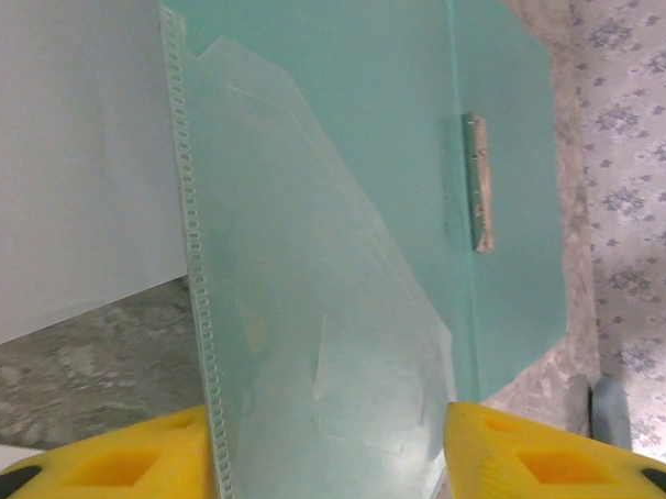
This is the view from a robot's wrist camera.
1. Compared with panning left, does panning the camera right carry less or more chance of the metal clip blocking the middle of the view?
More
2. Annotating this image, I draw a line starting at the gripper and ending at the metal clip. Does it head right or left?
Right
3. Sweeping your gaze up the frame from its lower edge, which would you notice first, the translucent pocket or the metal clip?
The translucent pocket
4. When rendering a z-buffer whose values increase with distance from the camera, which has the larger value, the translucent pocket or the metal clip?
The metal clip
